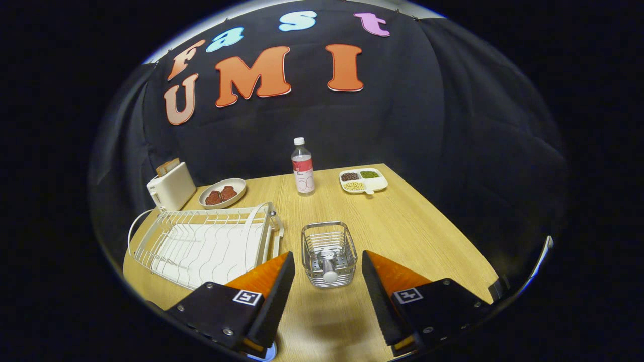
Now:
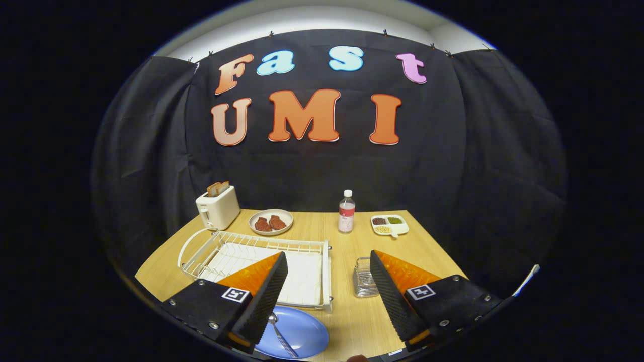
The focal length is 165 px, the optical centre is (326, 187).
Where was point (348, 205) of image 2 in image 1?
[303, 157]
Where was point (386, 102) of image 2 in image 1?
[344, 51]
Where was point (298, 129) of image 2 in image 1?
[245, 89]
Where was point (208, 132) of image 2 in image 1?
[163, 117]
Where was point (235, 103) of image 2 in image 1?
[184, 82]
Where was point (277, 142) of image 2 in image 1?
[225, 107]
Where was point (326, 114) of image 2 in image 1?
[274, 69]
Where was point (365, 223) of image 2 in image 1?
[332, 181]
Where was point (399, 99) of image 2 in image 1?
[358, 48]
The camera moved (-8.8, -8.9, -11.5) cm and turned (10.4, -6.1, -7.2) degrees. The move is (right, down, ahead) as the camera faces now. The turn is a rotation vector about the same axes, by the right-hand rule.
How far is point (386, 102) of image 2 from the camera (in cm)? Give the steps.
In image 1: (344, 51)
Lens distortion: too large to triangulate
Depth by eye ≈ 65.6 cm
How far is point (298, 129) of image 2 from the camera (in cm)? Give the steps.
In image 1: (245, 89)
Lens distortion: too large to triangulate
Depth by eye ≈ 72.7 cm
